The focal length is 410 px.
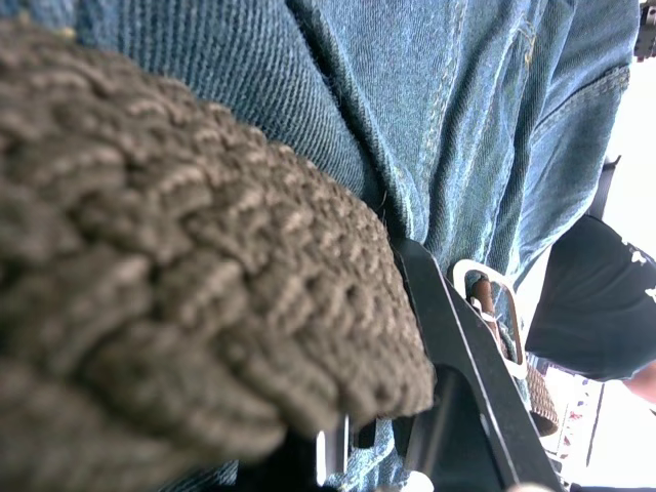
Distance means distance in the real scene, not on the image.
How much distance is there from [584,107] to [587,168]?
0.042 meters

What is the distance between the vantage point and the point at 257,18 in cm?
6.6

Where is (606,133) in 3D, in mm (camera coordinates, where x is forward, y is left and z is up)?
(268, -188, 75)

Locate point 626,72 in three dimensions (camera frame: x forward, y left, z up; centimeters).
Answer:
(25.4, -19.2, 11.1)

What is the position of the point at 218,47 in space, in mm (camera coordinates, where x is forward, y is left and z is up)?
(65, 18, 32)

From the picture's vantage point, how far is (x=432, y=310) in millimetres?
69

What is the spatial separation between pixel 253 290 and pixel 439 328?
0.031m

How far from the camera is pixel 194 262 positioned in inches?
1.99

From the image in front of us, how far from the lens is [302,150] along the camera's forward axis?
79 millimetres

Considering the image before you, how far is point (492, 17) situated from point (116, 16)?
135 millimetres

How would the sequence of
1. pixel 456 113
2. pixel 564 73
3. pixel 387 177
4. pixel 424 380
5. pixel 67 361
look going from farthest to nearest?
pixel 564 73 > pixel 456 113 > pixel 387 177 > pixel 424 380 > pixel 67 361

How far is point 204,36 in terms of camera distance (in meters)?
0.064

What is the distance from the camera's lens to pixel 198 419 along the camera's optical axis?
0.044 metres

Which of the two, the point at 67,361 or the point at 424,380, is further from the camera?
the point at 424,380

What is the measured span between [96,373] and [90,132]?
29mm

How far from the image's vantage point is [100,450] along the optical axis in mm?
40

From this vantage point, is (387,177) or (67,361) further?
(387,177)

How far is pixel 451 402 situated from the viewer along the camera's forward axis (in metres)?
0.061

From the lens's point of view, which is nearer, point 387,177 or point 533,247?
point 387,177

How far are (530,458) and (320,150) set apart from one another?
6.3 cm

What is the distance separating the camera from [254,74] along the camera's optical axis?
7.0cm

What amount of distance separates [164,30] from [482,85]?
115 mm

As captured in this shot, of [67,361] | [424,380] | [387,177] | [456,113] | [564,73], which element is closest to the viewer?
[67,361]
